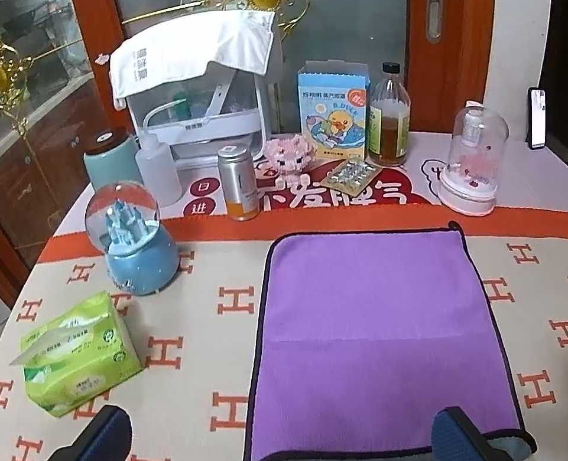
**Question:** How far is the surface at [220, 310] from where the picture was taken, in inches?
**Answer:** 17.2 inches.

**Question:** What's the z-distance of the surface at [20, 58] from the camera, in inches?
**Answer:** 26.7 inches.

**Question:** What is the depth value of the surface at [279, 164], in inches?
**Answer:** 24.1 inches.

